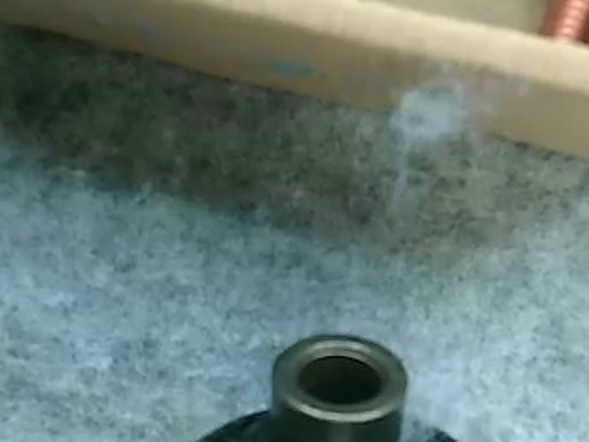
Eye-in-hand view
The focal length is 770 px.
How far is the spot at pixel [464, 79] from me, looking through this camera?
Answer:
0.097 meters
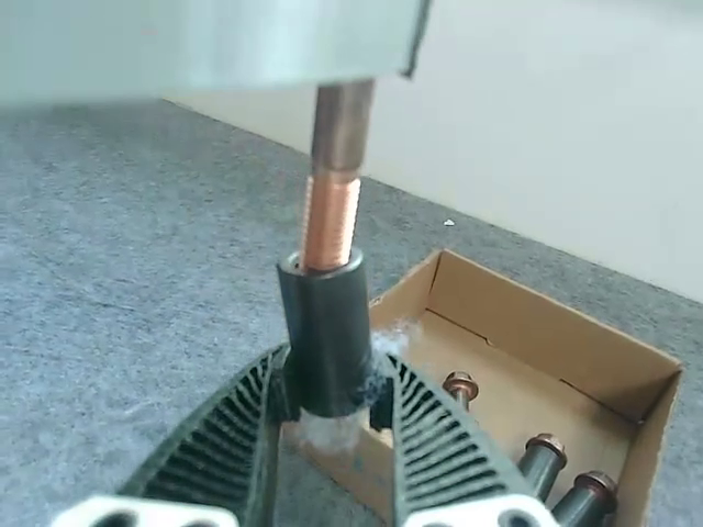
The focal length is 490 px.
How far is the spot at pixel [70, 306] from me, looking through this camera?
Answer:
0.307 meters
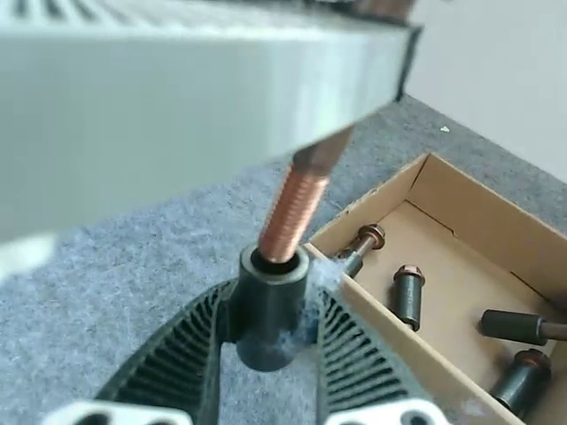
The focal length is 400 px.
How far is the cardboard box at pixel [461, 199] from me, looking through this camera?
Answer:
0.306 meters
